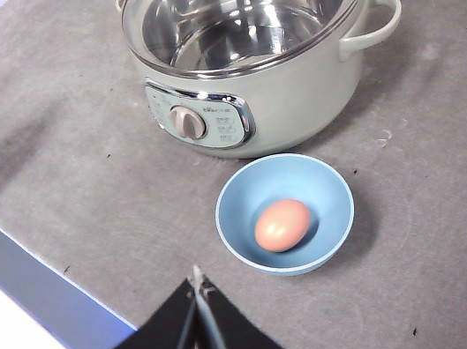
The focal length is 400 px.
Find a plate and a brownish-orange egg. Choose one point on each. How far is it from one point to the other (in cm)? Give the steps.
Plate: pixel (239, 198), depth ≈ 39.1 cm
Brownish-orange egg: pixel (282, 225), depth ≈ 36.3 cm
Gap in the image plane ≈ 4.4 cm
Depth gap = 39.1 − 36.3 = 2.8 cm
Distance = √(gap in the image plane² + depth gap²) = √(4.4² + 2.8²) = 5.2 cm
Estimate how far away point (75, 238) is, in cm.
46.5
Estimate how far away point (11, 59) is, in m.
0.691
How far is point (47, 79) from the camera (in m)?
0.635
